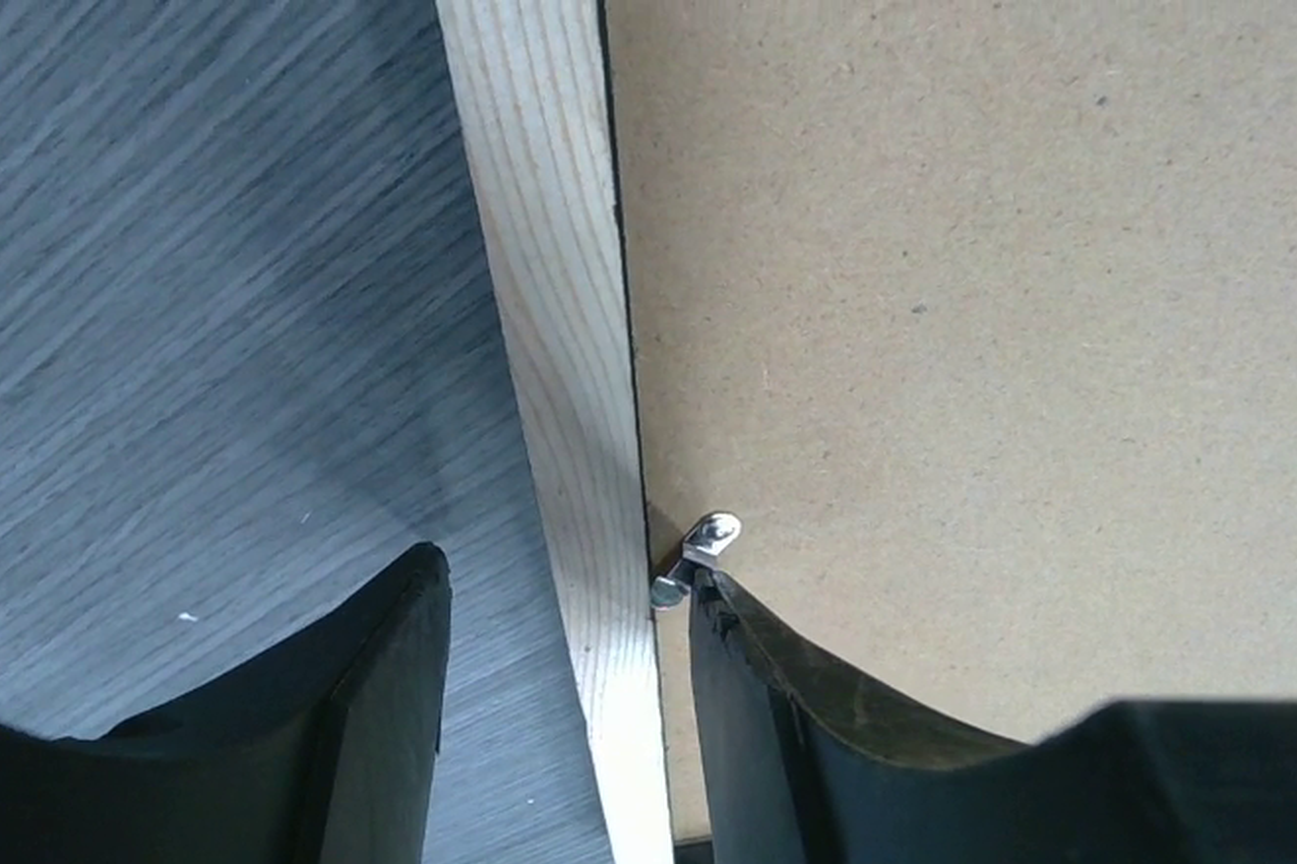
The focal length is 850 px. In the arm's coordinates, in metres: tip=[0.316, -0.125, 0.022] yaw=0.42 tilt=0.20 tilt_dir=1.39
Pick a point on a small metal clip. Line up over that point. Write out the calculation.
Small metal clip: at (697, 557)
Where the gripper would land: (570, 578)
Error right in the picture ≈ 0.022 m
Error up in the picture ≈ 0.005 m
Picture right, in the arm's axes = (cos(yaw), sin(yaw)) = (cos(0.42), sin(0.42)) = (0.913, 0.408)
Picture up, in the arm's axes = (-sin(yaw), cos(yaw)) = (-0.408, 0.913)
Move = error right · picture right + error up · picture up = 0.022 · (0.913, 0.408) + 0.005 · (-0.408, 0.913) = (0.018, 0.014) m
Target = tip + move = (0.316, -0.125) + (0.018, 0.014) = (0.334, -0.111) m
Distance to move = √(0.018² + 0.014²) = 0.023 m
Lined up before the move (within 0.02 m)? 0.023 ≥ 0.02, so no
